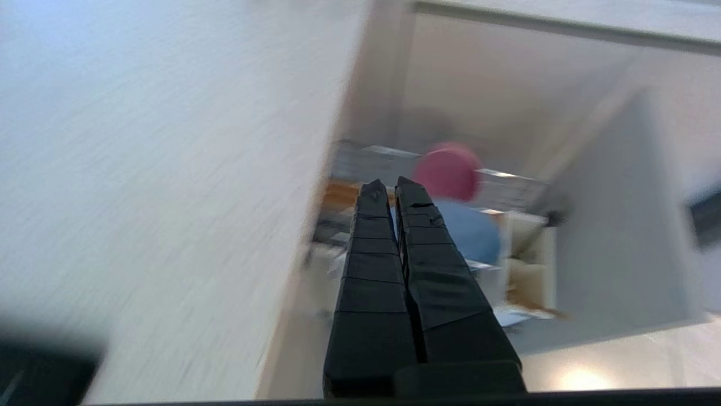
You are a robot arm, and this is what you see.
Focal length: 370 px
<question>how far away is the spot at (x=467, y=217) from the camera in this shot</question>
<answer>51.4 cm</answer>
<question>Tell me whether the spot at (x=612, y=330) is closer to the camera than the spot at (x=485, y=239).</question>
<answer>yes</answer>
<question>Estimate the real-world distance between the spot at (x=485, y=239) and the spot at (x=495, y=277).</question>
<answer>6.0 cm</answer>
<question>Checking: how far is the spot at (x=612, y=330) from the spot at (x=343, y=204)?</question>
<answer>40.1 cm</answer>
<question>Quick one: depth of the spot at (x=495, y=277)?</question>
<answer>53.2 cm</answer>
<question>Give the depth of the spot at (x=343, y=204) relative to the camera.</question>
<answer>61.3 cm</answer>
<question>The spot at (x=375, y=142) is how far from the camera?</question>
<answer>75.9 cm</answer>
